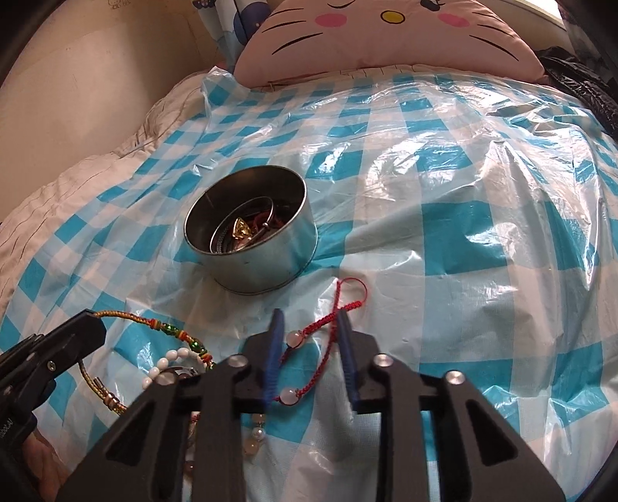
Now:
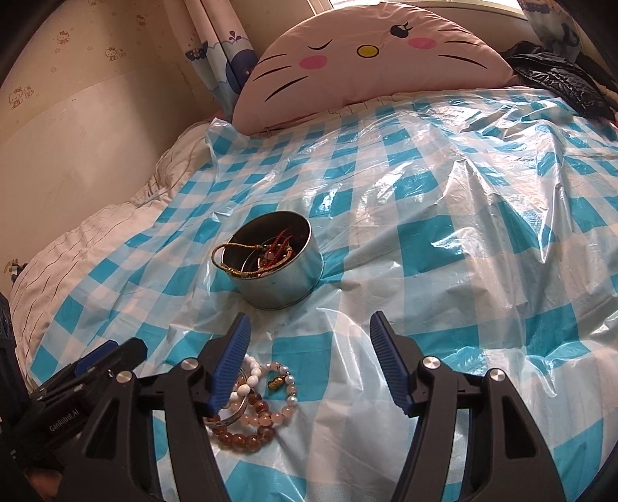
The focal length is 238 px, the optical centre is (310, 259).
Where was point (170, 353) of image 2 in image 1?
[120, 338]
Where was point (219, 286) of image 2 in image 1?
[184, 255]
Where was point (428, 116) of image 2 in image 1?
[451, 92]
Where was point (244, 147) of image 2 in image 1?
[242, 99]
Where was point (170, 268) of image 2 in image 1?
[139, 227]
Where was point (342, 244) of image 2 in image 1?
[344, 216]
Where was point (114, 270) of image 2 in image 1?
[80, 228]
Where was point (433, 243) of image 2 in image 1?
[467, 236]
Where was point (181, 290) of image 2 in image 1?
[145, 255]
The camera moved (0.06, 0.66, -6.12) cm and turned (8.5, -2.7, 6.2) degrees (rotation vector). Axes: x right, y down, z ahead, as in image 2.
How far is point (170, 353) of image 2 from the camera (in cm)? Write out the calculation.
Same point in image 1: (120, 338)
Lens distortion: too large to triangulate
Depth ≈ 19.5 cm
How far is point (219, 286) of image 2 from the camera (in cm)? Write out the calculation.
Same point in image 1: (184, 255)
Lens distortion: too large to triangulate
Depth ≈ 26.9 cm
